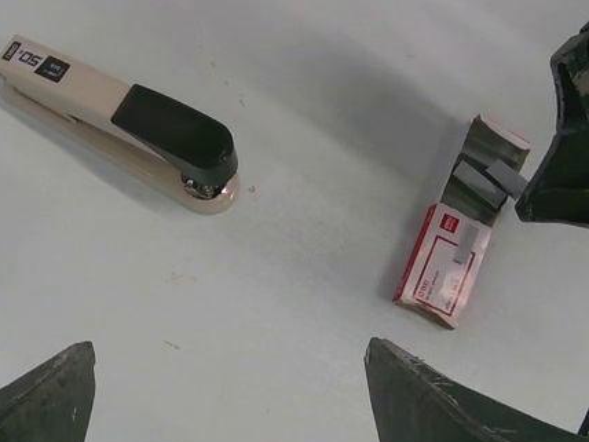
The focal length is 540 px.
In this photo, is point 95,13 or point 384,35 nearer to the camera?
point 95,13

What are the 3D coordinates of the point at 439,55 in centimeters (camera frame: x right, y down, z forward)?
(9.6, -10.9, 37.9)

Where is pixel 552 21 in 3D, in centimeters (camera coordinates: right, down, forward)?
(17.9, -13.8, 40.4)

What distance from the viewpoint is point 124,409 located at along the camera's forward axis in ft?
0.915

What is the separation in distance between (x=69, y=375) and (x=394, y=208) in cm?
25.5

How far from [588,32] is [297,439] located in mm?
240

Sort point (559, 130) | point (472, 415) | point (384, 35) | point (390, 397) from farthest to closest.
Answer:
1. point (384, 35)
2. point (559, 130)
3. point (390, 397)
4. point (472, 415)

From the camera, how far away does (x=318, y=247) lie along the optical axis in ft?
1.068

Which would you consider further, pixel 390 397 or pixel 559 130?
pixel 559 130

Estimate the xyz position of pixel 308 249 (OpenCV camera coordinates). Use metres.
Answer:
(0.008, 0.018, 0.324)

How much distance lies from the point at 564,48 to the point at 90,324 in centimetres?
26.9

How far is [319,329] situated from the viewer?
12.29 inches

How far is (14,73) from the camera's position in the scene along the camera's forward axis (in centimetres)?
30.2

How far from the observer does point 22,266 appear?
0.949 feet

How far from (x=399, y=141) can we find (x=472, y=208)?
62mm

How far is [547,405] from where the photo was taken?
0.329 meters

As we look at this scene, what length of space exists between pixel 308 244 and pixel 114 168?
12.4 centimetres

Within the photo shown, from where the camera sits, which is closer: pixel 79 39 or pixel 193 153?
pixel 193 153

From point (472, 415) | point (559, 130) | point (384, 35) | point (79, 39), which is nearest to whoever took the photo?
point (472, 415)

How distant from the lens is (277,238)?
322 millimetres

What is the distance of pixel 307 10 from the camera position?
0.369 m

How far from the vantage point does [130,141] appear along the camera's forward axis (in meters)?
0.299

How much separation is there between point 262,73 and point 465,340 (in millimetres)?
208
